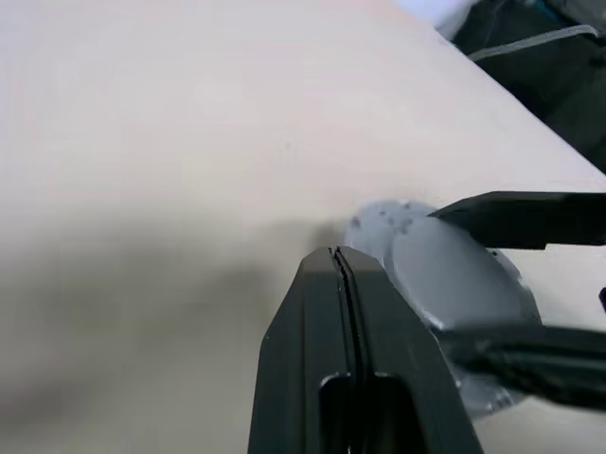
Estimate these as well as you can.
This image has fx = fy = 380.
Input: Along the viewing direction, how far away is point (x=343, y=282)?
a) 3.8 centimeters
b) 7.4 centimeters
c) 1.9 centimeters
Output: b)
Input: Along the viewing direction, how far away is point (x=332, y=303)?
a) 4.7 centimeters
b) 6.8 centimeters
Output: b)
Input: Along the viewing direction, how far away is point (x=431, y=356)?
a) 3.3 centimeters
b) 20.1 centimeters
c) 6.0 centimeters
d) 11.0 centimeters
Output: c)
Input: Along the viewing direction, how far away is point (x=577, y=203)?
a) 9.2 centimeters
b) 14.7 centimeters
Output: b)
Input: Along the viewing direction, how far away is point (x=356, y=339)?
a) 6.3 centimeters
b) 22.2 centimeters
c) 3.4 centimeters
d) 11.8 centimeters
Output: a)
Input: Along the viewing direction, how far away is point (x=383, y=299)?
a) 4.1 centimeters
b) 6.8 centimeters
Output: b)
